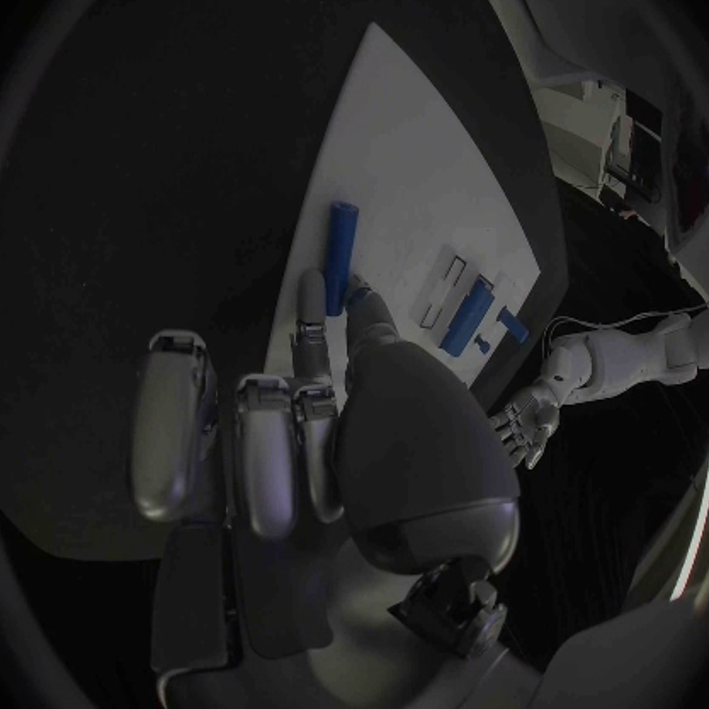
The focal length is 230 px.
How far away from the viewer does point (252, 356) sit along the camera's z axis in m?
0.14

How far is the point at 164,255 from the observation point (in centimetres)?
8.2

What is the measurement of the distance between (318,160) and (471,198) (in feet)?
0.41

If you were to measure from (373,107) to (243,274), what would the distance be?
0.314 ft

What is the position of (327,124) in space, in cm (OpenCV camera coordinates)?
(-1.2, -8.7, 8.7)

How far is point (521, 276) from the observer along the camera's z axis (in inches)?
10.54

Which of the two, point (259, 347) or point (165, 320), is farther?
point (259, 347)

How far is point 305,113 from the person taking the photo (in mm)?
80

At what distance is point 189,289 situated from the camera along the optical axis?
9.8cm

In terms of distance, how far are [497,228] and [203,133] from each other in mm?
236

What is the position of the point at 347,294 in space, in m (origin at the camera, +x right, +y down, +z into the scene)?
(-0.004, -0.027, 0.128)

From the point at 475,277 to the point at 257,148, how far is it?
0.592 feet

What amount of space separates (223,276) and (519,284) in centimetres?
35.7

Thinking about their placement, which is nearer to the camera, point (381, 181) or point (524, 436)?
point (381, 181)

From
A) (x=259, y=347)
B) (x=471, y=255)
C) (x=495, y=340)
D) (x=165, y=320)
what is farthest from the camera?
(x=495, y=340)

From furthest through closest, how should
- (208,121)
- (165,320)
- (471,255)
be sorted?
(471,255)
(165,320)
(208,121)

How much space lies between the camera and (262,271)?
113mm

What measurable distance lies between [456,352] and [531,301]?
0.30 m

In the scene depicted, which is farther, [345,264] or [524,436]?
[524,436]

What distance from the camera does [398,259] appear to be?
151 mm

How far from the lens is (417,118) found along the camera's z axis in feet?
0.33

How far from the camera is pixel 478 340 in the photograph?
0.27 meters

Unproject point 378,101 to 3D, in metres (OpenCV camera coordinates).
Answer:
(0.013, -0.101, 0.087)
